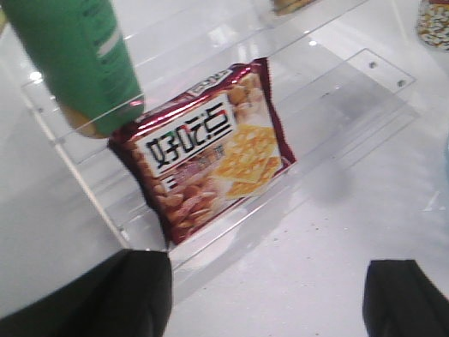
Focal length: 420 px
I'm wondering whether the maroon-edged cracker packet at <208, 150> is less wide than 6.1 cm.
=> no
